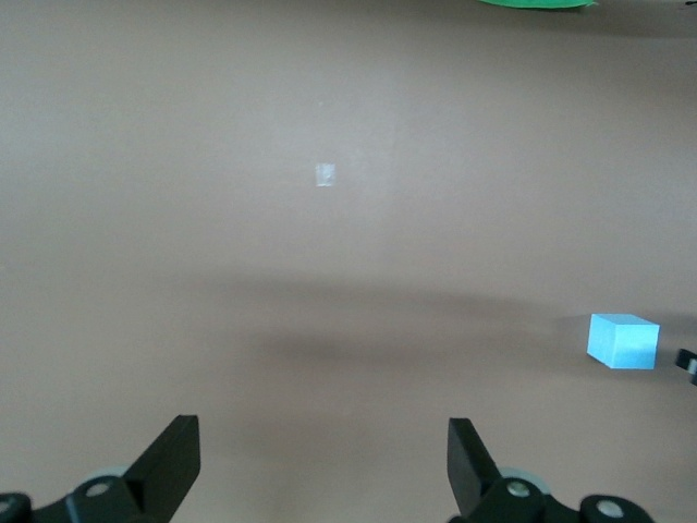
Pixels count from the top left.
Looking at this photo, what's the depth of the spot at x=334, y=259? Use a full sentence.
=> Looking through the camera, the spot at x=334, y=259 is about 59.7 centimeters away.
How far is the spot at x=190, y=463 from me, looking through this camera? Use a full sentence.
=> The distance between the camera and the spot at x=190, y=463 comes out to 14.7 centimeters.
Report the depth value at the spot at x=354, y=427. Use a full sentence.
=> The spot at x=354, y=427 lies at roughly 63.5 centimeters from the camera.
